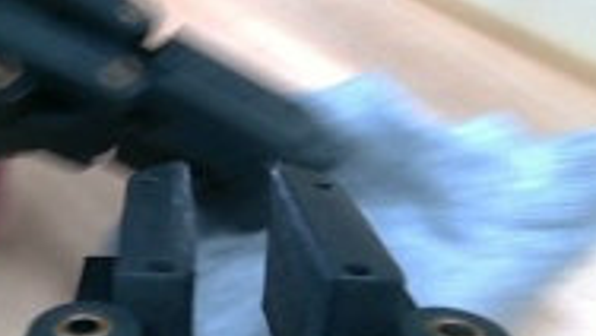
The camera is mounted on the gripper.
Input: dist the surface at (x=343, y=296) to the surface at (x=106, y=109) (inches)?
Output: 2.3 inches
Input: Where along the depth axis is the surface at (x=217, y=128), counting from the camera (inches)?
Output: 4.2 inches
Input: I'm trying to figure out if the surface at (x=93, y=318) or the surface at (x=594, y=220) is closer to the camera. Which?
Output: the surface at (x=93, y=318)
